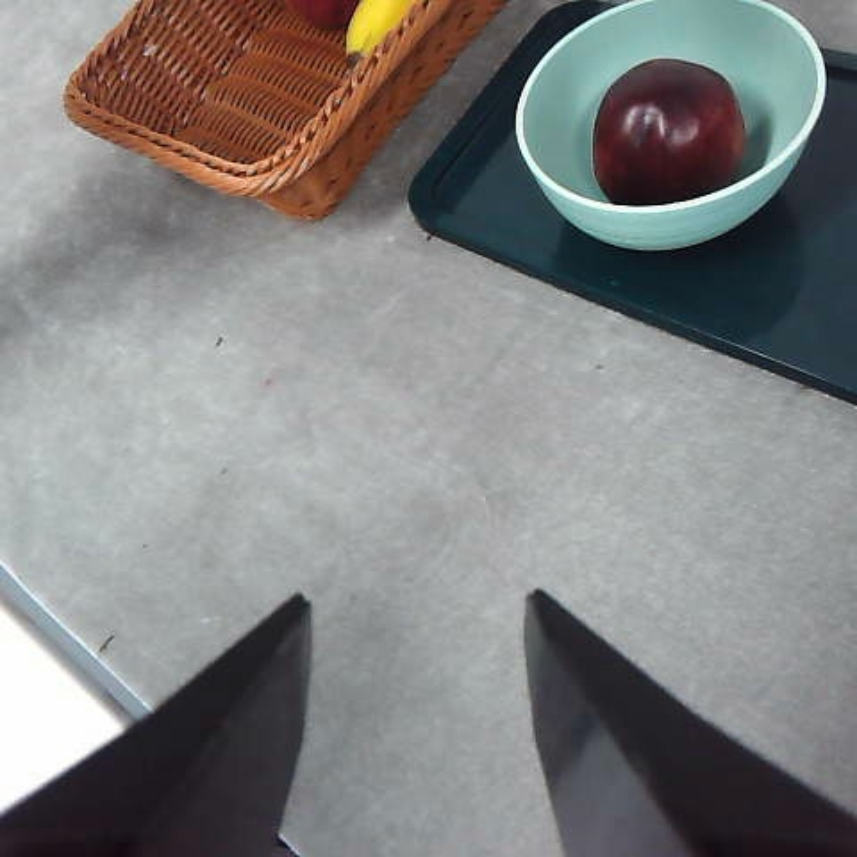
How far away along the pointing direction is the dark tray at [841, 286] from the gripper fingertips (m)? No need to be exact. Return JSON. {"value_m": 0.22}
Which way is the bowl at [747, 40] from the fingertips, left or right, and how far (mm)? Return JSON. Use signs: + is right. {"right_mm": 139}
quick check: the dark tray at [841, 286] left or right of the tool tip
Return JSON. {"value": "right"}
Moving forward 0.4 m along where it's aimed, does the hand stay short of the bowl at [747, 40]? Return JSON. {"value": false}
